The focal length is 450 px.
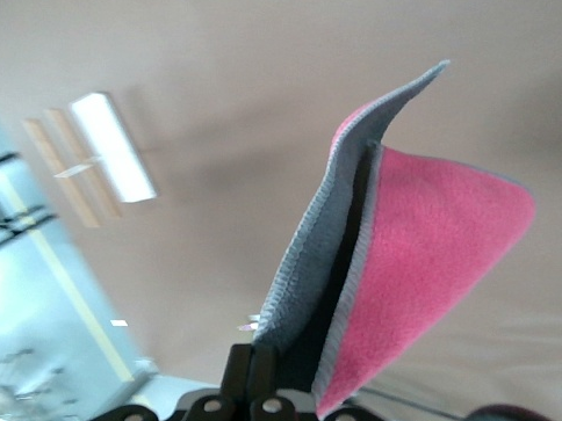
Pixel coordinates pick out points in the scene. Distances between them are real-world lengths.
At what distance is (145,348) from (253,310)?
1.911 feet

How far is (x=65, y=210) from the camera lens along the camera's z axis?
49.42 inches

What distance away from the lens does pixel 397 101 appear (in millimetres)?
200

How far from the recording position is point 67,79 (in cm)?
96.7

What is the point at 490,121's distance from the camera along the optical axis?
0.557 m

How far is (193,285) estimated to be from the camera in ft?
3.596

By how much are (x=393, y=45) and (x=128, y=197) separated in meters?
0.710

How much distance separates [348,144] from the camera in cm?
18.7

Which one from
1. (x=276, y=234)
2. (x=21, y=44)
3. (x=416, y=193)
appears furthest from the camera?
(x=21, y=44)

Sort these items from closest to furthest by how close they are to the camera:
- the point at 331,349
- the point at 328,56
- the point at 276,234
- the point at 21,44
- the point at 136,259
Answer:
the point at 331,349, the point at 328,56, the point at 276,234, the point at 21,44, the point at 136,259

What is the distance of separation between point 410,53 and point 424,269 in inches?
18.16

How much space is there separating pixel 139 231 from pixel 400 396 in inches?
27.55

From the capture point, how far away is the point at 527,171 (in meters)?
0.563

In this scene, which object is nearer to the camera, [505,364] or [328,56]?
[328,56]

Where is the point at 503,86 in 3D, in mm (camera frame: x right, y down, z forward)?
(266, -149, 531)

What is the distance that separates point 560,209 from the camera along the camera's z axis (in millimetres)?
564

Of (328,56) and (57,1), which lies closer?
(328,56)

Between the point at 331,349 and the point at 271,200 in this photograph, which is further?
the point at 271,200

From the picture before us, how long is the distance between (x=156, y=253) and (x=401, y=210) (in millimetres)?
999

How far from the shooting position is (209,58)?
743 millimetres

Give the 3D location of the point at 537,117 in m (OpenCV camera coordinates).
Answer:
(0.306, -0.111, 0.528)

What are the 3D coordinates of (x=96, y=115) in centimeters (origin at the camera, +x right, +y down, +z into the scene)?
(-39.2, -20.3, 95.8)

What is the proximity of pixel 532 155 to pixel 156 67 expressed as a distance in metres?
0.630
